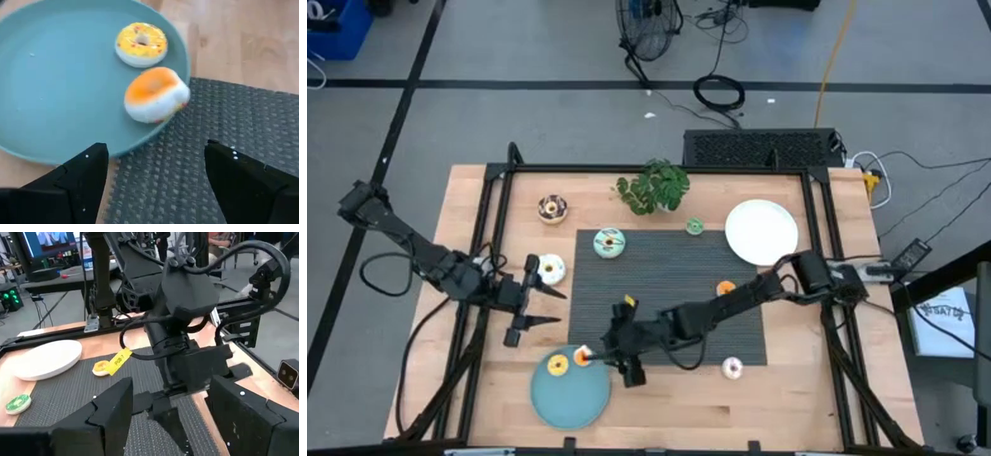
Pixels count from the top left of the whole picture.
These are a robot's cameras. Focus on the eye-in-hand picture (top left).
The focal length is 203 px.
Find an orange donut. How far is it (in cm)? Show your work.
Pixel: (155, 93)
Endpoints: (130, 116), (178, 76)
Span in pixels = sqrt((178 - 130)^2 + (116 - 76)^2) = 62 px
Actual span: about 4.7 cm
Distance from the camera = focal length * actual span / span in pixels = 203 * 4.7 / 62 = 15.4 cm
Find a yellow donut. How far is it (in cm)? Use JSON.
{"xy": [141, 44], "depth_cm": 18.5}
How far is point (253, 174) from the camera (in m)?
0.068
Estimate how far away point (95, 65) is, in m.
0.188
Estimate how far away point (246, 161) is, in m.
0.078
